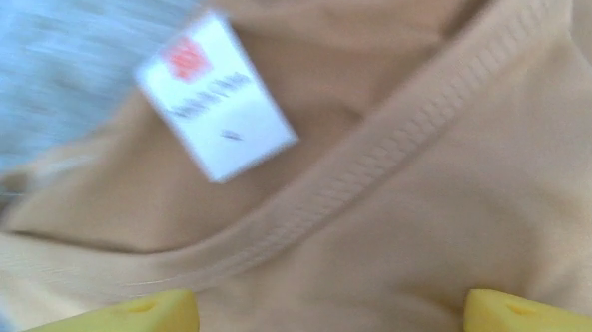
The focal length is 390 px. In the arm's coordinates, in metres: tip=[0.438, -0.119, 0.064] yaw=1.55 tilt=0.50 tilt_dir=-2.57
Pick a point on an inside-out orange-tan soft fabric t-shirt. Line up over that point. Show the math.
Inside-out orange-tan soft fabric t-shirt: at (449, 67)
Where the gripper would land: (346, 289)
Gap right in the image ≈ 0.026 m
Gap up in the image ≈ 0.059 m
Image right, in the arm's axes = (cos(yaw), sin(yaw)) = (cos(1.55), sin(1.55)) = (0.021, 1.000)
Image up, in the arm's axes = (-sin(yaw), cos(yaw)) = (-1.000, 0.021)
Move = gap right × image right + gap up × image up = 0.026 × (0.021, 1.000) + 0.059 × (-1.000, 0.021) = (-0.058, 0.027) m
Target = tip + move = (0.438, -0.119) + (-0.058, 0.027) = (0.380, -0.092) m
Length of the move = √((-0.058)² + 0.027²) = 0.064 m
Lined up already (within 0.02 m)? 0.064 ≥ 0.02, so no
